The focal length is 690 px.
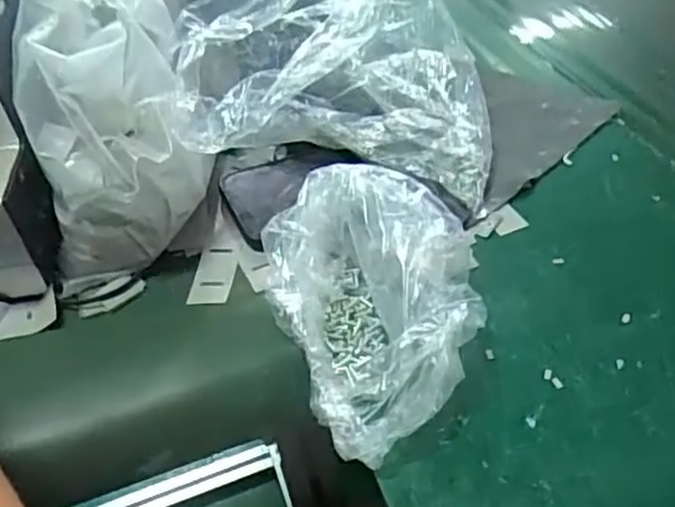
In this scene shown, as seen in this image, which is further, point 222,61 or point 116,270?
point 222,61

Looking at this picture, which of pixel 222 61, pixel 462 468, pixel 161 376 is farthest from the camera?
pixel 222 61

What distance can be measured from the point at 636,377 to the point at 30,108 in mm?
374

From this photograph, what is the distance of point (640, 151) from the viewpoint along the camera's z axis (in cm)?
50.2

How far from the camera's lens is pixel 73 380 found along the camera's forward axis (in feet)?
1.309

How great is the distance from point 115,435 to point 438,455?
173 millimetres

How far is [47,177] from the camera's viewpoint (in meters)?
0.416

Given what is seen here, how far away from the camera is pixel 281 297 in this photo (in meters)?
0.385

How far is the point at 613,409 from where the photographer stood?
35.4cm

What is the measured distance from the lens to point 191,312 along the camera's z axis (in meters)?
0.419

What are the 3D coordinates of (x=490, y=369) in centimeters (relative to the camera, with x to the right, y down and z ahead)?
(8.4, 6.3, 38.0)

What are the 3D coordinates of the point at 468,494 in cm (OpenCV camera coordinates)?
(6.2, 11.5, 32.9)

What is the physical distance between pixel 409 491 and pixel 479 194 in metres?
0.220

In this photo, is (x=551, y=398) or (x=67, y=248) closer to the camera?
(x=551, y=398)

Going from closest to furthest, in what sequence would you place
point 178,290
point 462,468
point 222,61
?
point 462,468, point 178,290, point 222,61

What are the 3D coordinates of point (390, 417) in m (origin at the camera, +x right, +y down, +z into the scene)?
(0.026, 0.080, 0.338)

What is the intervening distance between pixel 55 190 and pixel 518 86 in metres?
0.371

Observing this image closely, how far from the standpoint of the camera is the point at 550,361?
0.379 m

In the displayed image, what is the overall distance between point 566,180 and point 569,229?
0.053m

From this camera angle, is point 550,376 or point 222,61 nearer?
point 550,376

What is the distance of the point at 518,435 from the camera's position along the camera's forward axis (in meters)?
0.349

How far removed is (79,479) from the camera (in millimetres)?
362
